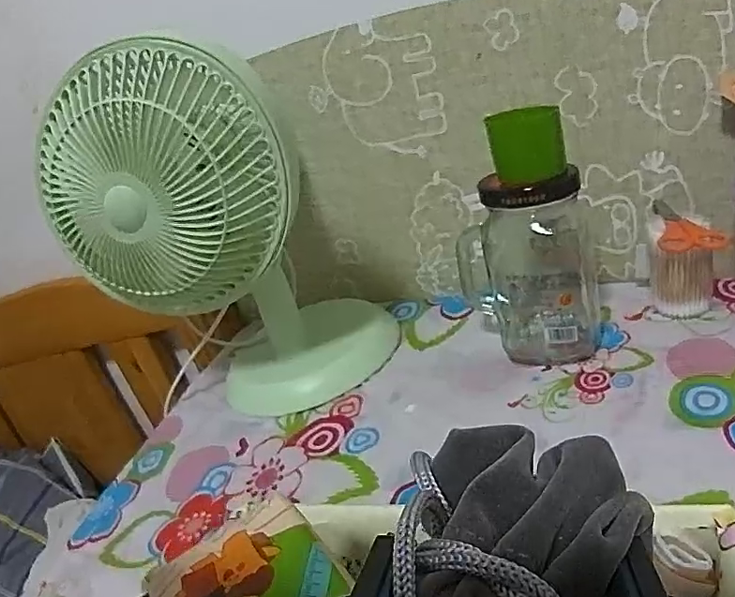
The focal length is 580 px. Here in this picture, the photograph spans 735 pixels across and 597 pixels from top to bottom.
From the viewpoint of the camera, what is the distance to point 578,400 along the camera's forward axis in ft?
1.211

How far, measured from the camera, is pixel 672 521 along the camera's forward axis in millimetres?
152

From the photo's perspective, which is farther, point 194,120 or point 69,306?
point 69,306

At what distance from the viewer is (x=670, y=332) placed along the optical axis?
0.406 meters

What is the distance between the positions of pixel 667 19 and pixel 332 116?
313mm

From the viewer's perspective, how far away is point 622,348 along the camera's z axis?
408 mm

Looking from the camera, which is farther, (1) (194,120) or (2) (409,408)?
(2) (409,408)

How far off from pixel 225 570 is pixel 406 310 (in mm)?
444

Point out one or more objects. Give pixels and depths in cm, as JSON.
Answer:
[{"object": "dark grey velvety pouch", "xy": [522, 515], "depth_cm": 10.4}]

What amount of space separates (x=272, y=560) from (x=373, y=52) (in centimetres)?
46.8

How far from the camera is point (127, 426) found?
865 mm

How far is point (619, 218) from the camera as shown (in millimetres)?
487

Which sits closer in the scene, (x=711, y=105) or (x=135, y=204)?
(x=135, y=204)

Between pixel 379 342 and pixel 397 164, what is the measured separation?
6.74 inches

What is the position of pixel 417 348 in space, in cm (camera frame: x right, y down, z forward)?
(4.4, 4.4, 50.5)

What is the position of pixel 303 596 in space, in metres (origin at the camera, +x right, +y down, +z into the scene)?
(-0.018, 0.069, 0.125)

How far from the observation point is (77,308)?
75.4cm

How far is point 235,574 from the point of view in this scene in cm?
13.8
